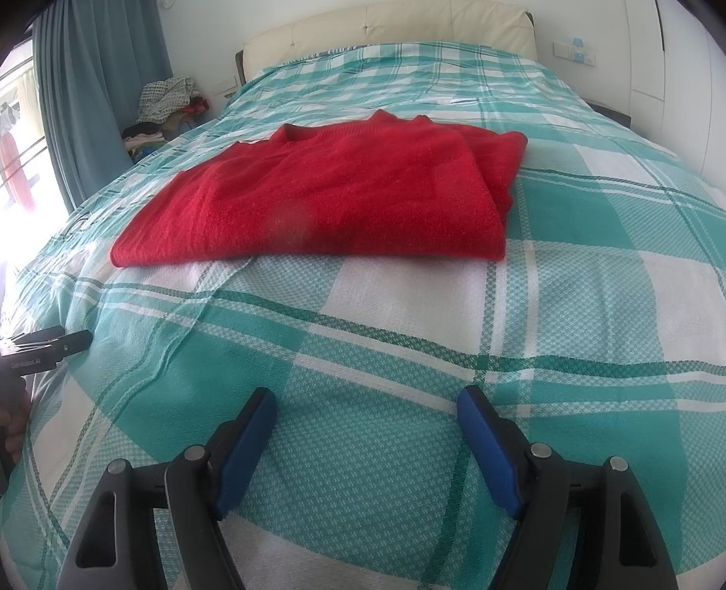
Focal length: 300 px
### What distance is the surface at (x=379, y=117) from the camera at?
That's 29.3 centimetres.

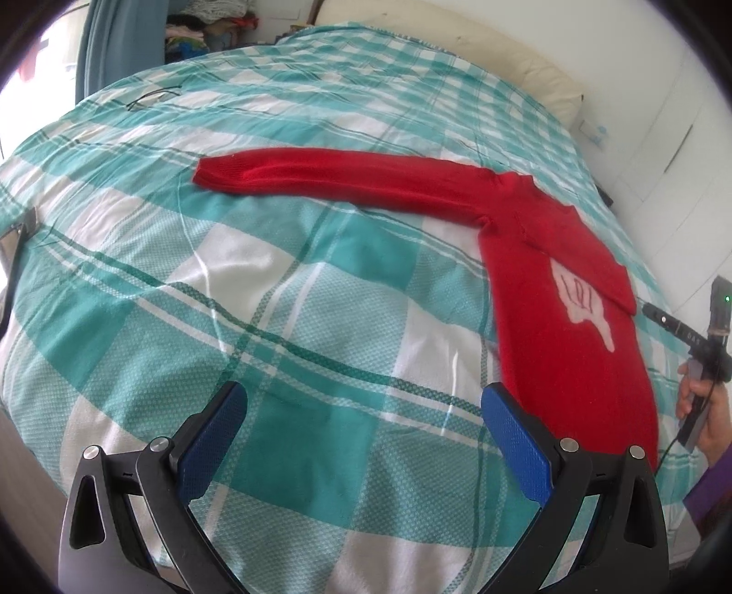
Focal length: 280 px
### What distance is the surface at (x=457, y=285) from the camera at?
That's 24.3 centimetres.

